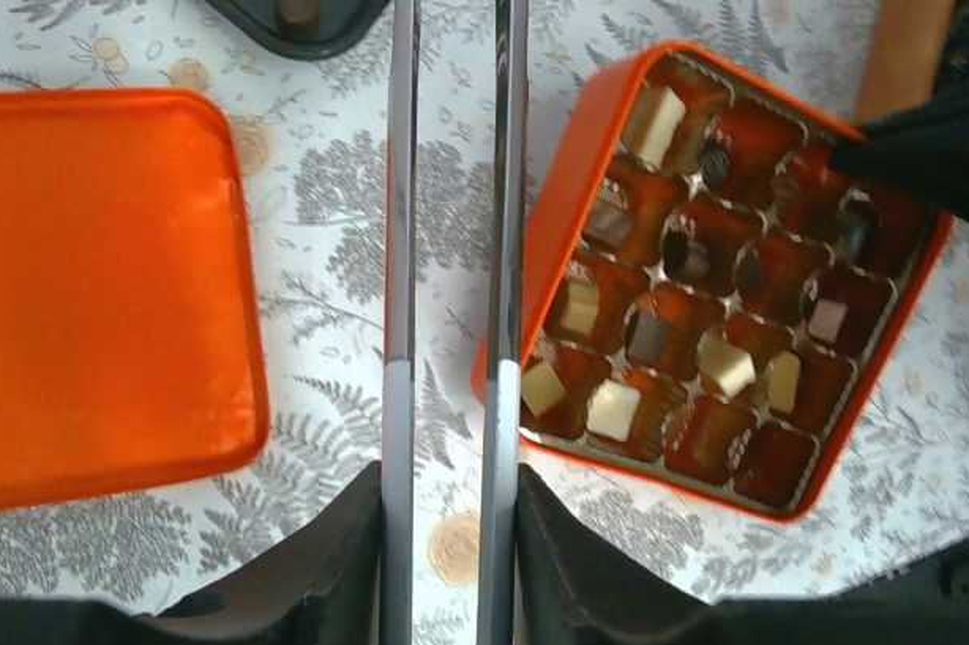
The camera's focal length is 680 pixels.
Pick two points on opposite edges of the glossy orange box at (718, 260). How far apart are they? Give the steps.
Real size ≈ 18.6 cm
Edge pixels: (616, 471), (796, 101)
Size in pixels = √((796 - 616)² + (471 - 101)²) = 411 px
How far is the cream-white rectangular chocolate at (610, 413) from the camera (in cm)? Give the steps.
Real size ≈ 2.7 cm
Edge pixels: (603, 435), (620, 384)
Size in pixels = √((620 - 603)² + (435 - 384)²) = 54 px
Depth = focal length · real size / size in pixels = 680 · 2.7 / 54 = 34.0 cm
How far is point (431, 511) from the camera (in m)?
0.369
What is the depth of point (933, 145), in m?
0.272
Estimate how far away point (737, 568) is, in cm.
41.4
